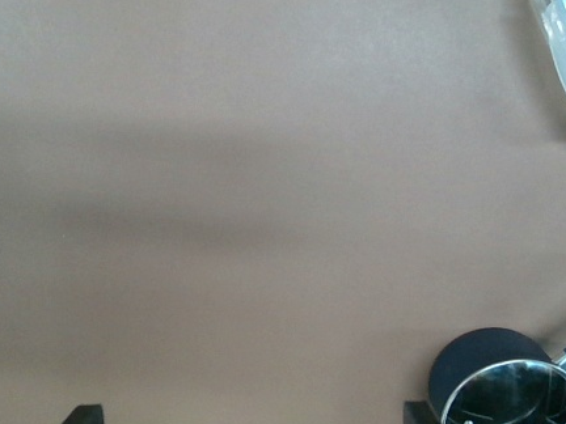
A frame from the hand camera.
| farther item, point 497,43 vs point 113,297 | point 113,297 |
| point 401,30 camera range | 21.7 in |
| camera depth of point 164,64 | 22.4 in |
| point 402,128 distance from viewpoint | 22.7 in |
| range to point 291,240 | 24.2 in |
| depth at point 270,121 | 22.8 in |
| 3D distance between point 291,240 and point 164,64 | 9.8 in |
